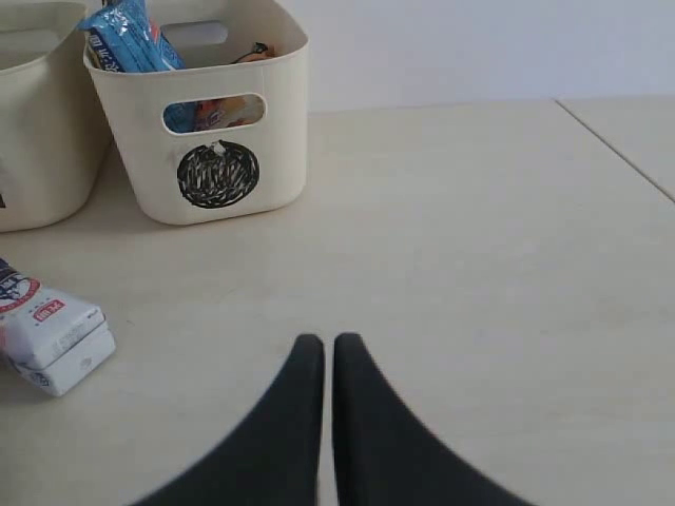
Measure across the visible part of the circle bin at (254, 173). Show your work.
Physical span: about 15.7 cm
Edges: (105, 112), (306, 112)
Span in the image = 306 - 105 = 201 px
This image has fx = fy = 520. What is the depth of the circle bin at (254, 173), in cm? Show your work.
Depth = focal length * physical span / span in the image = 520 * 15.7 / 201 = 40.6 cm
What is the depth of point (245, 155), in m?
0.434
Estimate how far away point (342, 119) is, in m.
0.650
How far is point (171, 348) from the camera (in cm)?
35.4
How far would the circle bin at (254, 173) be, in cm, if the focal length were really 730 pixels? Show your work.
Depth = focal length * physical span / span in the image = 730 * 15.7 / 201 = 57.0 cm
